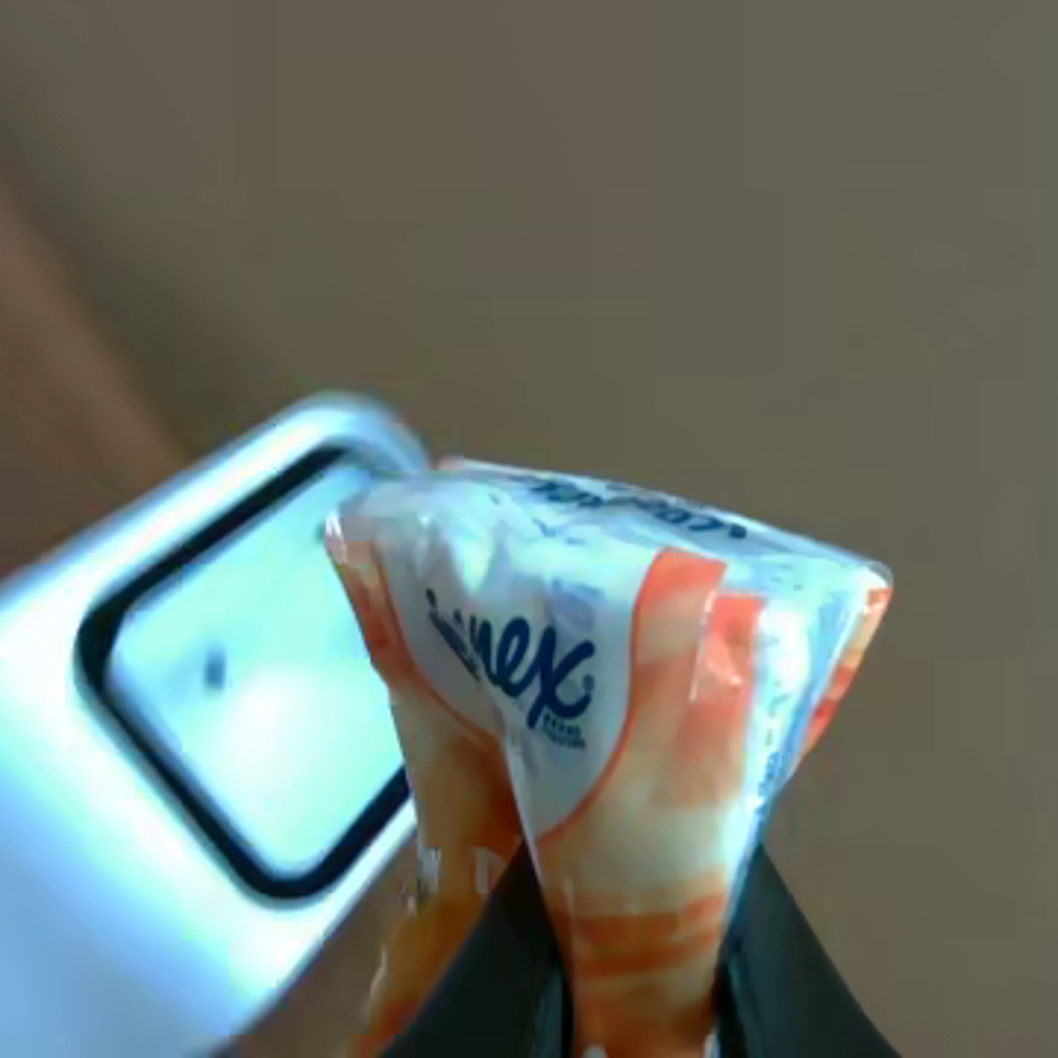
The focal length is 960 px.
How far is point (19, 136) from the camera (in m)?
0.261
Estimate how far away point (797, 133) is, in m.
0.227
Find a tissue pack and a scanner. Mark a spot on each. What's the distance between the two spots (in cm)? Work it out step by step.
Tissue pack: at (592, 706), depth ≈ 6.9 cm
Scanner: at (36, 794), depth ≈ 15.6 cm
Gap in the image plane ≈ 10.2 cm
Depth gap = 15.6 − 6.9 = 8.7 cm
Distance = √(gap in the image plane² + depth gap²) = √(10.2² + 8.7²) = 13.4 cm
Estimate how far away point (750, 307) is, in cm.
24.8
